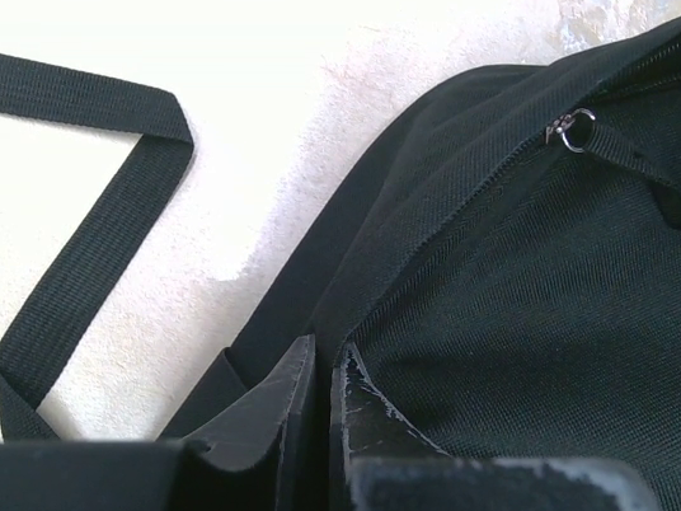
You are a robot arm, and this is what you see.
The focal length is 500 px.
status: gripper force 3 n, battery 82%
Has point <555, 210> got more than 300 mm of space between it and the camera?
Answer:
no
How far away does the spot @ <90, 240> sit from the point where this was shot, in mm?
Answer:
212
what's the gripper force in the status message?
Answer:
3 n
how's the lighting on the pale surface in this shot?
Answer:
it's very bright, with parts of the surface washed out to nearly white.
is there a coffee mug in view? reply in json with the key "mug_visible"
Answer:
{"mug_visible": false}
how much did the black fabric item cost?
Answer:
i can't tell its price from a photo.
